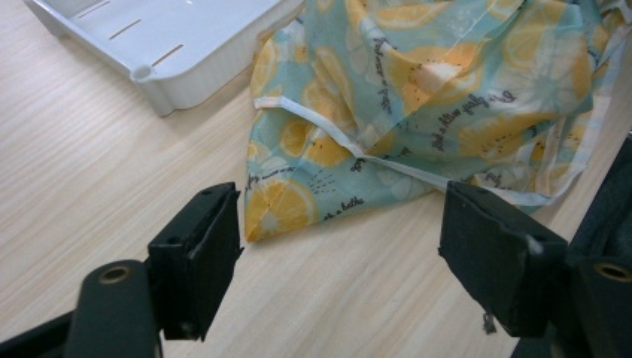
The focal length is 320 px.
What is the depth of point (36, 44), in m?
0.30
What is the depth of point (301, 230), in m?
0.20
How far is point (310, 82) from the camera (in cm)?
20.7
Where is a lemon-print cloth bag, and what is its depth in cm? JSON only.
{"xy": [416, 90], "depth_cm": 13.4}
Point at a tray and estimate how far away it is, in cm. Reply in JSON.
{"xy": [185, 45], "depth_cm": 28.5}
